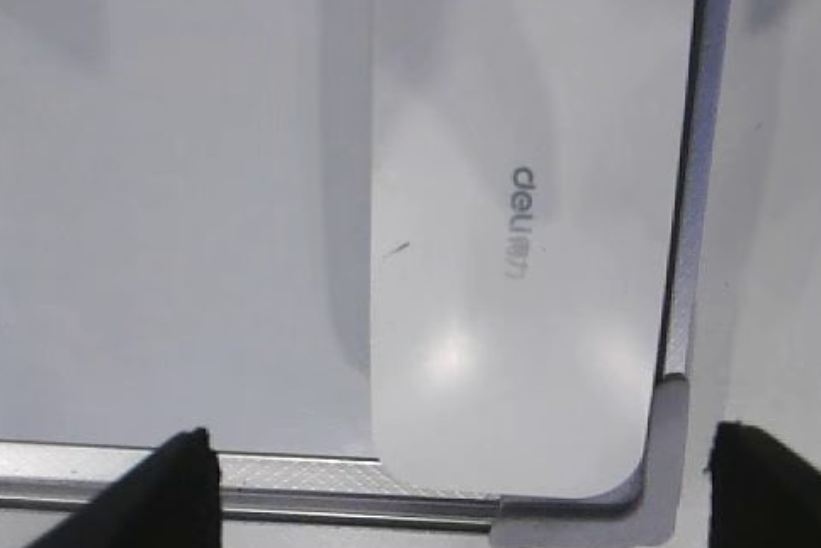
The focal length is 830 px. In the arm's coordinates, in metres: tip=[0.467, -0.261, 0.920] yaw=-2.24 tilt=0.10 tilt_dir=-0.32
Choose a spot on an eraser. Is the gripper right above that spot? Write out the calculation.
Eraser: pixel (515, 216)
Where the gripper would land: (464, 305)
Gap right in the image ≈ 0.010 m
Gap up in the image ≈ 0.021 m
Image right, in the arm's axes = (cos(yaw), sin(yaw)) = (cos(-2.24), sin(-2.24)) = (-0.620, -0.784)
Image up, in the arm's axes = (-sin(yaw), cos(yaw)) = (0.784, -0.620)
Move = gap right × image right + gap up × image up = 0.010 × (-0.620, -0.784) + 0.021 × (0.784, -0.620) = (0.010, -0.021) m
Target = tip + move = (0.467, -0.261) + (0.010, -0.021) = (0.477, -0.282) m
Distance to move = √(0.010² + (-0.021)²) = 0.023 m
Lined up (within 0.02 m)? 0.023 ≥ 0.02, so no
